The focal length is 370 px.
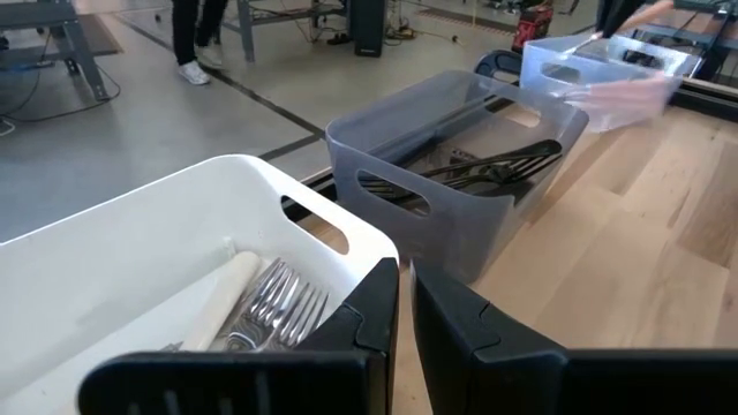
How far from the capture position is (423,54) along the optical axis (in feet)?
11.884

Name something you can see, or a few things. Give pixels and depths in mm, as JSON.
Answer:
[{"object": "white bin", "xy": [137, 241], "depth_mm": 205}]

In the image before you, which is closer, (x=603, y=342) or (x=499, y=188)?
(x=603, y=342)

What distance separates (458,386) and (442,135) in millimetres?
360

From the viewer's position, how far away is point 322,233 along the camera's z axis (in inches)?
11.71

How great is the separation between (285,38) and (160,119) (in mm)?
1929

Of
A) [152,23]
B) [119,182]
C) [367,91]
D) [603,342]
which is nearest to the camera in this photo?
[603,342]

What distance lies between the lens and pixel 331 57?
3468 millimetres

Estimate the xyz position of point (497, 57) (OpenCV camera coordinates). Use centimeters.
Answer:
(19.7, -24.1, 58.1)

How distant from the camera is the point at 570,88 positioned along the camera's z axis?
17.86 inches

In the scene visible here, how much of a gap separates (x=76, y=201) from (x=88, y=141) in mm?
590

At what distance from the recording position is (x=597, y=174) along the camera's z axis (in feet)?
1.308

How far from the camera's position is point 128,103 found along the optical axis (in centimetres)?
245.6

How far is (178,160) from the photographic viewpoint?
6.375 feet

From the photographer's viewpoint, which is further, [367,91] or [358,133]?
[367,91]

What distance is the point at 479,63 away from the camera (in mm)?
594

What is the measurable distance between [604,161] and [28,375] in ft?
1.686

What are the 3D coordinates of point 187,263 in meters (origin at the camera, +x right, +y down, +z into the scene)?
(-0.118, 0.034, 0.237)
